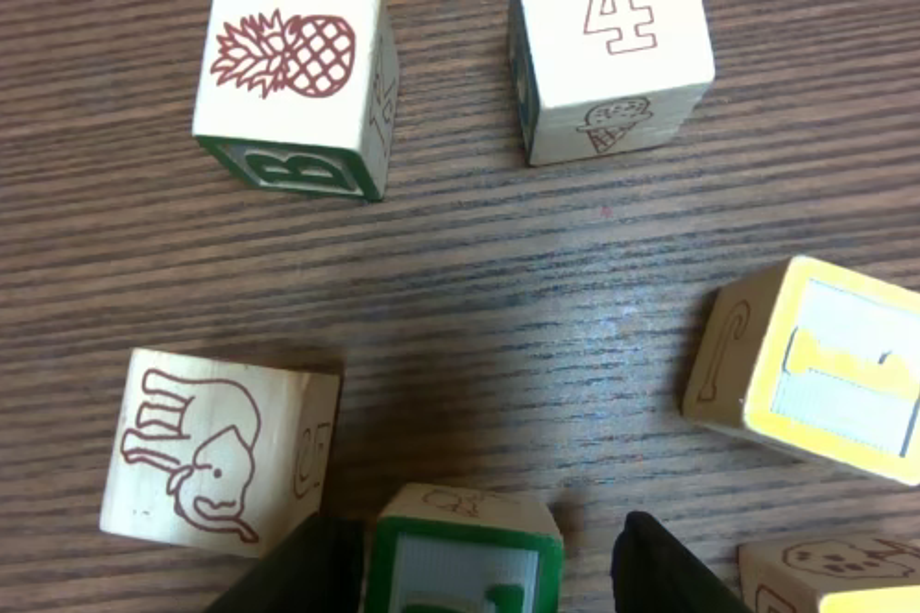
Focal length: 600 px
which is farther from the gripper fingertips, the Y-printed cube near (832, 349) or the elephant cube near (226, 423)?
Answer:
Y-printed cube
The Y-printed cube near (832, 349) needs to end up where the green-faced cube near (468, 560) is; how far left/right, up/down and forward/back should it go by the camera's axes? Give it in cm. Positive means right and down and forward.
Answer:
[-5.8, 3.1, -0.6]
